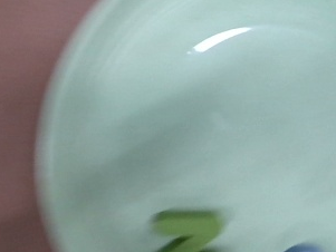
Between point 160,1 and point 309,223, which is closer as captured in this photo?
point 160,1

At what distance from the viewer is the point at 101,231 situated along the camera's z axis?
0.197 m

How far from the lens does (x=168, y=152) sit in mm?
198

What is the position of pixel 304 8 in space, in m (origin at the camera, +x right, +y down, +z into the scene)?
(0.058, -0.050, 0.187)

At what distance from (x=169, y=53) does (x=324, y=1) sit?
69 mm

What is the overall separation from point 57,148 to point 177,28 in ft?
0.238

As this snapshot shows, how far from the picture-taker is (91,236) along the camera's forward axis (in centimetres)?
19.4

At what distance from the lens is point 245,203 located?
0.205 metres

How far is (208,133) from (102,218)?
6.2 cm

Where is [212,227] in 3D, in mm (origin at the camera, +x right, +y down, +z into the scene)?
(20, 47, 201)

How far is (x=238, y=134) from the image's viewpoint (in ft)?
0.651

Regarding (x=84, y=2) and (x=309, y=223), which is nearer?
(x=84, y=2)

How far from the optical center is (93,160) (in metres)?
0.192

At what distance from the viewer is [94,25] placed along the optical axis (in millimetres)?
165

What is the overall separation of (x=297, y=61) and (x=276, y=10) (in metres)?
0.024

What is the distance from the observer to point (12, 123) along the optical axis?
195mm

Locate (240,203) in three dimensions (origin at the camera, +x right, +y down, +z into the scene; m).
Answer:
(0.034, 0.036, 0.205)

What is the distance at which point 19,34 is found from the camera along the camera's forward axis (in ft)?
0.615

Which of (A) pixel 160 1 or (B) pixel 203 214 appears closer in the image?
(A) pixel 160 1

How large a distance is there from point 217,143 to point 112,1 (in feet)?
0.259

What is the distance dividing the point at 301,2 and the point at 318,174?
3.08 inches
